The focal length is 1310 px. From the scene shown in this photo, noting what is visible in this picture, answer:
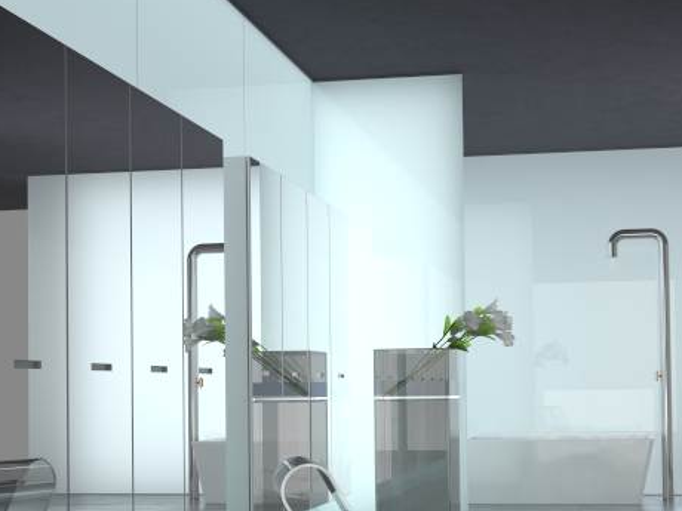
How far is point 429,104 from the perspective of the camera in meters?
11.0

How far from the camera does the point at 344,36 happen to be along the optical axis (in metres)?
9.83

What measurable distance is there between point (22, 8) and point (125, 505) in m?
2.23

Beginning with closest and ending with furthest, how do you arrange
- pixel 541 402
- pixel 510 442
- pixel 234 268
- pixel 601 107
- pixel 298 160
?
pixel 234 268, pixel 298 160, pixel 601 107, pixel 510 442, pixel 541 402

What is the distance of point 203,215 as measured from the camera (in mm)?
6972

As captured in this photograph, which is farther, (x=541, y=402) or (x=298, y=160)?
(x=541, y=402)

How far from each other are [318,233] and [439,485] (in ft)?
6.99

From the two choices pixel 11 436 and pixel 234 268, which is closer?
pixel 11 436

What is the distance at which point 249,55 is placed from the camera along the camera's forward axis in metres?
9.38

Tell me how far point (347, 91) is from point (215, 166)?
161 inches

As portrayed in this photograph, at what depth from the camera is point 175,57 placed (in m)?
7.85

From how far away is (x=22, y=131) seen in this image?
4.96 metres

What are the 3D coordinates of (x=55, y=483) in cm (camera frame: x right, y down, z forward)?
(-110, 88, 507)

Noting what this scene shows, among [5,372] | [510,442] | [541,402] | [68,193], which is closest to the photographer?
[5,372]

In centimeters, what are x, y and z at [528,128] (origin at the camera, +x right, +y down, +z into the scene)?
(188, -127, 1324)

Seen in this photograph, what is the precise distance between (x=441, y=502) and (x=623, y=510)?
3.19m

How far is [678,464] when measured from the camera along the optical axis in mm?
13906

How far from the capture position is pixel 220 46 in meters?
8.71

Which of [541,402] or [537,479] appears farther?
[541,402]

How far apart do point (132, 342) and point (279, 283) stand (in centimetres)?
255

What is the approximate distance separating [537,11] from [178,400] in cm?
422

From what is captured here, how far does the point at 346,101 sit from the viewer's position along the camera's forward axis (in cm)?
1111

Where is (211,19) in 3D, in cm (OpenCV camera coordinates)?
(-82, -149, 854)
